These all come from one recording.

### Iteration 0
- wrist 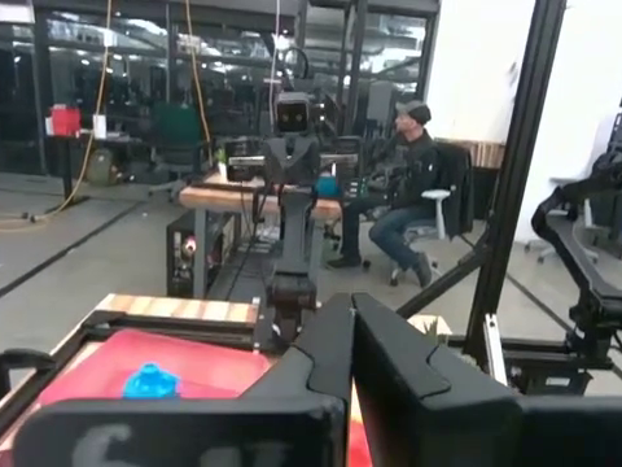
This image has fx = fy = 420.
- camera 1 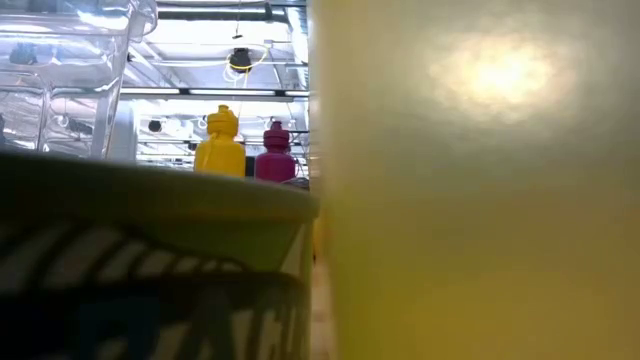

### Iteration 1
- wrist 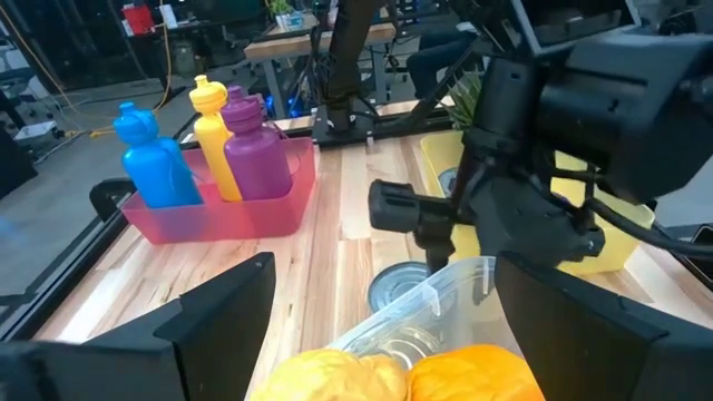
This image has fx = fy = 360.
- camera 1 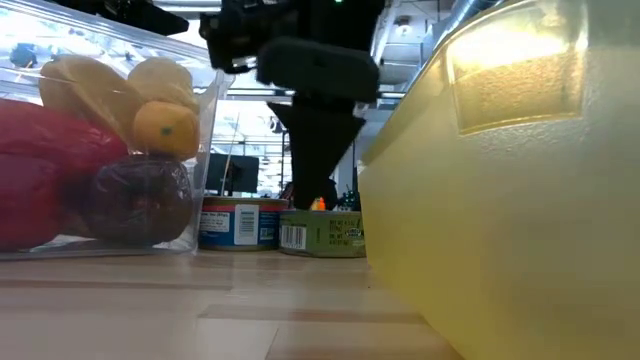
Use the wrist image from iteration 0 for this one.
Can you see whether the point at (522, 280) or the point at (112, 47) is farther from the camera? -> The point at (112, 47).
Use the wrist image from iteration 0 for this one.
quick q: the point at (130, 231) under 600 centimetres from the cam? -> Yes.
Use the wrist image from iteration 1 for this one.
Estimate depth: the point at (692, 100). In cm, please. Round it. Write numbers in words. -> Fifteen centimetres.
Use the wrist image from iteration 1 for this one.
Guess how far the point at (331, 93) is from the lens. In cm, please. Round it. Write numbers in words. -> Sixty-five centimetres.
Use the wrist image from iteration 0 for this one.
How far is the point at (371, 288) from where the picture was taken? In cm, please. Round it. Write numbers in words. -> Three hundred four centimetres.
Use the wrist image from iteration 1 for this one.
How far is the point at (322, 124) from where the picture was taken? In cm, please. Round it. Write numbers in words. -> Seventy-five centimetres.
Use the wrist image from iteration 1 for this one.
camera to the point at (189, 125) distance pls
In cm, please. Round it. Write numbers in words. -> Three hundred thirty-eight centimetres.
